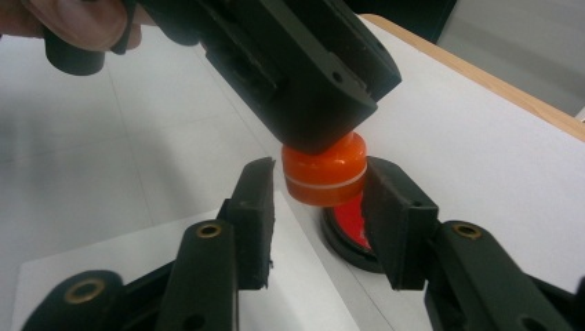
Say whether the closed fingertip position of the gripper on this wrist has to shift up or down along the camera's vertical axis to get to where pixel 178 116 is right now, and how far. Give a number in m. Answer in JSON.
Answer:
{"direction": "up", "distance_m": 0.048}

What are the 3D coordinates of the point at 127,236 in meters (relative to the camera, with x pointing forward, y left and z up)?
(0.173, 0.095, -0.041)

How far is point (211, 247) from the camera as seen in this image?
0.062m

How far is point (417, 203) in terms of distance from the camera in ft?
0.245

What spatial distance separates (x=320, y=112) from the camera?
100mm

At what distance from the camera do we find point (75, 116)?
24.3cm

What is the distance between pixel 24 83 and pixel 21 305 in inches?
8.58

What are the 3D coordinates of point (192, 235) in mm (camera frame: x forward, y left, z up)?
(67, 22, -16)

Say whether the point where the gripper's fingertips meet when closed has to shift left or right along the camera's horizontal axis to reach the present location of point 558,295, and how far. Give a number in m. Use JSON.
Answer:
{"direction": "right", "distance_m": 0.044}

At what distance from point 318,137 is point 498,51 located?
170.9cm

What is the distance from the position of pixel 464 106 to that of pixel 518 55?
4.494 feet

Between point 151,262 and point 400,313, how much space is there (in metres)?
0.137

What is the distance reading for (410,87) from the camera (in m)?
0.341

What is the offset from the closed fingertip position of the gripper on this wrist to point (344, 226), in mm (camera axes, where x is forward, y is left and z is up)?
(66, -22, -30)

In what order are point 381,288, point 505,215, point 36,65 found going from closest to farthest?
point 381,288 → point 505,215 → point 36,65

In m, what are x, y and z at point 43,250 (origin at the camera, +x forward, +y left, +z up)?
(0.162, 0.135, -0.047)

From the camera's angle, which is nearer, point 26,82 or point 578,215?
point 578,215

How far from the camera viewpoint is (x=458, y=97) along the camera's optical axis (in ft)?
1.103

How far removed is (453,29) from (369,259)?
5.895ft

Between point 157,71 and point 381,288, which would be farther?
point 157,71

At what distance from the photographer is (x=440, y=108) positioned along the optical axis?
0.314 m

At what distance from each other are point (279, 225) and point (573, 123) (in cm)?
39.0

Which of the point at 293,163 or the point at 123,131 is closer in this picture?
the point at 293,163

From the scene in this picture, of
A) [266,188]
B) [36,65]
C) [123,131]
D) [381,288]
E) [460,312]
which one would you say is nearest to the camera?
[460,312]

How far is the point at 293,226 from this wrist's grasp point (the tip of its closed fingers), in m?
0.084

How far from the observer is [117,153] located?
0.718 ft

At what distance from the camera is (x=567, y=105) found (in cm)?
121.9
